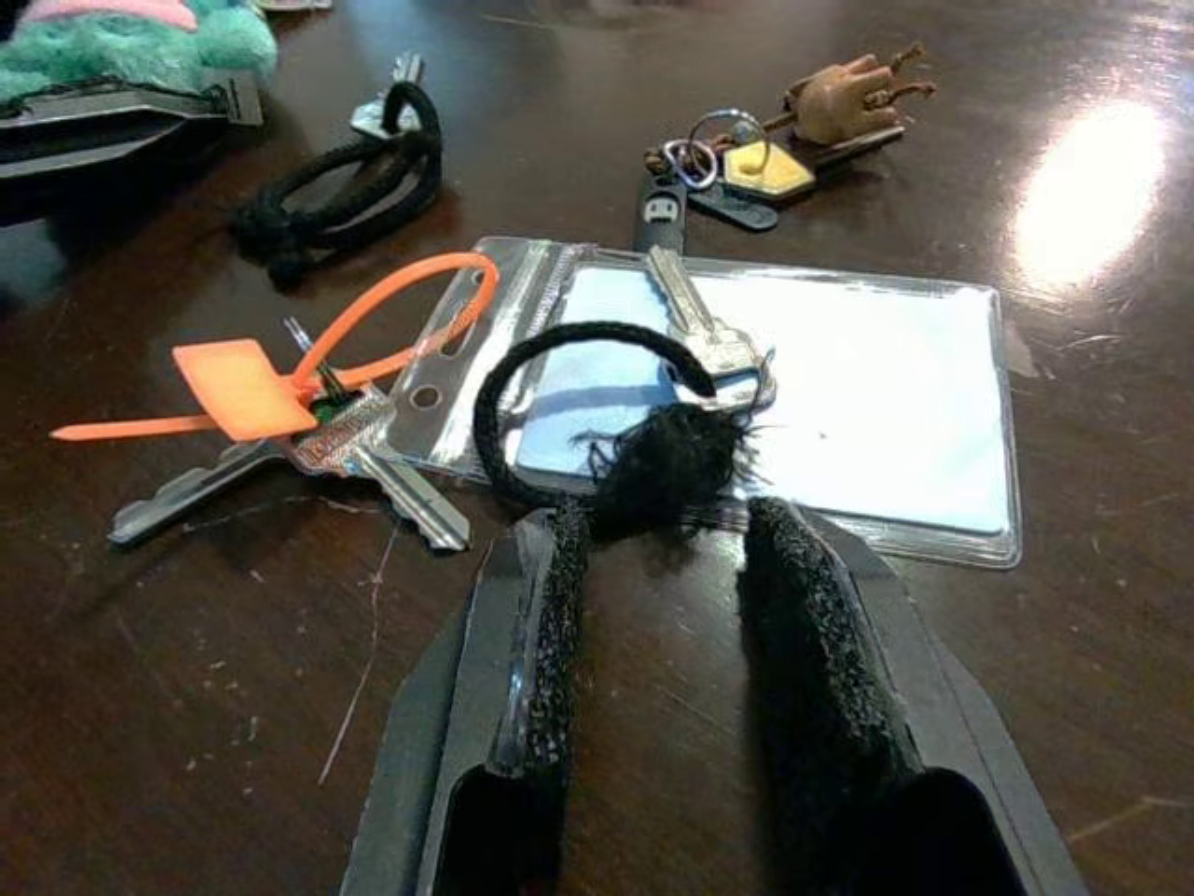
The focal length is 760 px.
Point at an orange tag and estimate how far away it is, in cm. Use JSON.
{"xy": [234, 381], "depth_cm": 12.6}
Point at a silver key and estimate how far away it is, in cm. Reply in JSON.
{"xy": [142, 518], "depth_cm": 13.2}
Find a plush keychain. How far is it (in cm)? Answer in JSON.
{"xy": [68, 42], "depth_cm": 19.8}
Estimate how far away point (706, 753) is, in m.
0.101
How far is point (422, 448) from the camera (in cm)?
13.8
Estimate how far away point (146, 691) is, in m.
0.113
